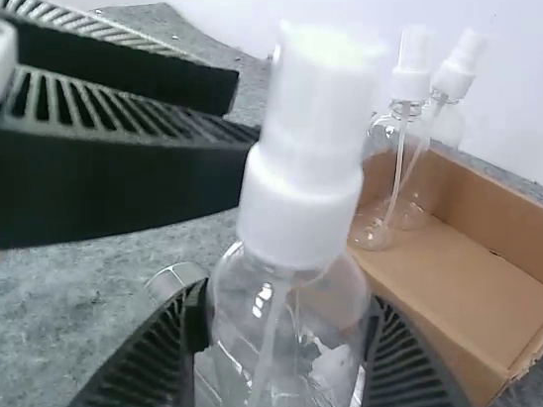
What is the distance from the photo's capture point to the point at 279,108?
8.2 centimetres

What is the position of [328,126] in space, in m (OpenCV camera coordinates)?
(0.010, -0.014, 0.080)

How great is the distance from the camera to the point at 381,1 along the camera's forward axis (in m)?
0.568

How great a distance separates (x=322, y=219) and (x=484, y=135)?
52.7 cm

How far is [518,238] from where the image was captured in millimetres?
353

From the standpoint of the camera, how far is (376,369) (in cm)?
9.4

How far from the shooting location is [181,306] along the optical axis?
11.6 cm

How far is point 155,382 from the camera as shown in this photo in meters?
0.092

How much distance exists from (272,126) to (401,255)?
1.011 feet

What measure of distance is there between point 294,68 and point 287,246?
36 mm

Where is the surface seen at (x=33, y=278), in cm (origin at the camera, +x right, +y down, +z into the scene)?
(-15.1, 4.8, 29.2)

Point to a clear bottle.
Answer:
(289, 306)

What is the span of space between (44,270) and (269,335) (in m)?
0.242

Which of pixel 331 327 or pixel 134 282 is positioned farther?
pixel 134 282

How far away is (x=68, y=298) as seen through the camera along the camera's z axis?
11.10 inches

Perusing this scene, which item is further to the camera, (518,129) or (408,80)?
(518,129)

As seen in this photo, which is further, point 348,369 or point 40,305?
point 40,305

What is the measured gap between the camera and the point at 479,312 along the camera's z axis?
0.327 metres
